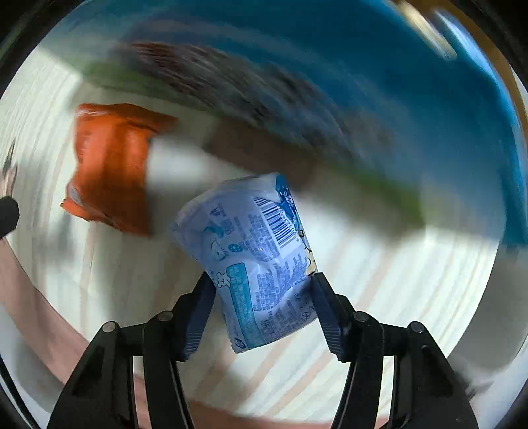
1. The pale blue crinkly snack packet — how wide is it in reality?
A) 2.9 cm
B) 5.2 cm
B)
